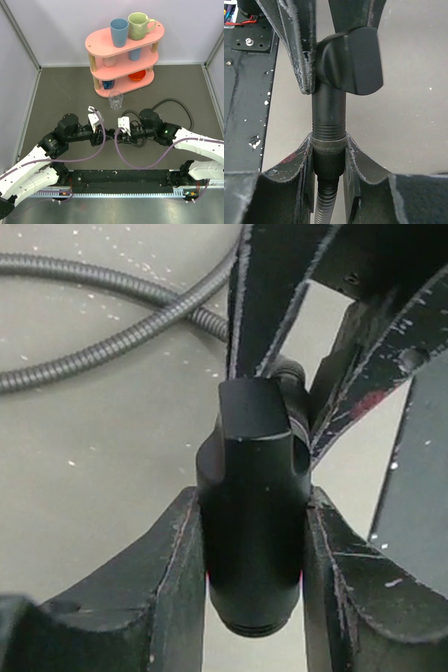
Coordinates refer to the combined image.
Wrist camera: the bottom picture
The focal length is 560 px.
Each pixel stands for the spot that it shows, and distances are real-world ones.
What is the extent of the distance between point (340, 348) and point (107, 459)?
203 millimetres

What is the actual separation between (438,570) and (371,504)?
60 millimetres

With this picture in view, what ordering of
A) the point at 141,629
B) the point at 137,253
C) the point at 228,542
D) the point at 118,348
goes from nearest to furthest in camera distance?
the point at 141,629 < the point at 228,542 < the point at 118,348 < the point at 137,253

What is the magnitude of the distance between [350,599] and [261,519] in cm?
4.2

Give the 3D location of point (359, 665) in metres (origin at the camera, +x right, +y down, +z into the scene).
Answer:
(0.015, 0.024, 0.062)

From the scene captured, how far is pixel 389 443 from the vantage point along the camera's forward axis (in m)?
0.39

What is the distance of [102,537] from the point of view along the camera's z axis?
339mm

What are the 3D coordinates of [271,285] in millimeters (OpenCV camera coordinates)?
(12, -42, 143)

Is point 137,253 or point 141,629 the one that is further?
point 137,253

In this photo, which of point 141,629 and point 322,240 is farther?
point 322,240

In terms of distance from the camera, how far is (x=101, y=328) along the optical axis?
1.264ft

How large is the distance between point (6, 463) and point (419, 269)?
279 mm

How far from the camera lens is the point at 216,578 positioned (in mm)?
131

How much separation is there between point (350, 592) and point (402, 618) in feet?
0.04

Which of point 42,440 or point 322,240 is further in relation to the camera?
point 42,440

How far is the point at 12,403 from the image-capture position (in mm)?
357

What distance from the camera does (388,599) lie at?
3.04 inches

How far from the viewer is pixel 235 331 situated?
16.0 centimetres

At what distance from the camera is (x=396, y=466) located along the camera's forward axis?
384 mm

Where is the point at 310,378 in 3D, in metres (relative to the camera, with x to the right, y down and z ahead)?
(0.062, -0.049, 0.398)

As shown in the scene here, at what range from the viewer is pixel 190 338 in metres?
0.39

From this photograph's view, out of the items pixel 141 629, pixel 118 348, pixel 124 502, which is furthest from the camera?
pixel 118 348

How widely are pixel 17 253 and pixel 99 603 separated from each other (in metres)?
0.37
